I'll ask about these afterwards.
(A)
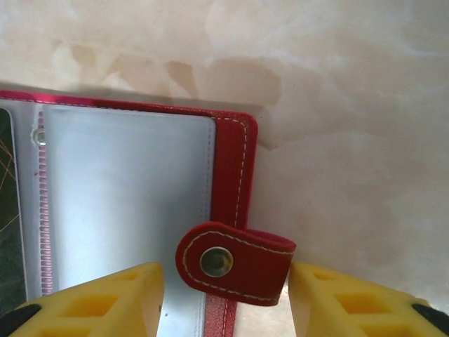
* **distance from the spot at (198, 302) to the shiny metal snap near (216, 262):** 31 mm.
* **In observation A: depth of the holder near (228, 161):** 97 mm.
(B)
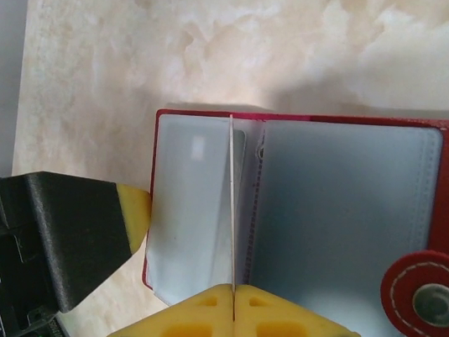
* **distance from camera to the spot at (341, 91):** 117 mm.
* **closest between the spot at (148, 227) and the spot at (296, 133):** The spot at (296, 133).
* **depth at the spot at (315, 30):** 125 mm.
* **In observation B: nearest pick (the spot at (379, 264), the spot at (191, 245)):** The spot at (379, 264).
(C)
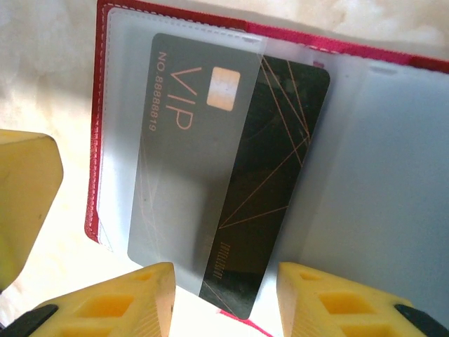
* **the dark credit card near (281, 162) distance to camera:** 80 mm.
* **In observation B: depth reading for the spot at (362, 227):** 98 mm.
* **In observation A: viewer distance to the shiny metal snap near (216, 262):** 86 mm.
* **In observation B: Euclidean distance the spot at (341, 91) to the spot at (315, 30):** 28 mm.
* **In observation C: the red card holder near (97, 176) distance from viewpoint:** 116 mm.
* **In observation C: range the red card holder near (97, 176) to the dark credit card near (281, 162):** 79 mm.
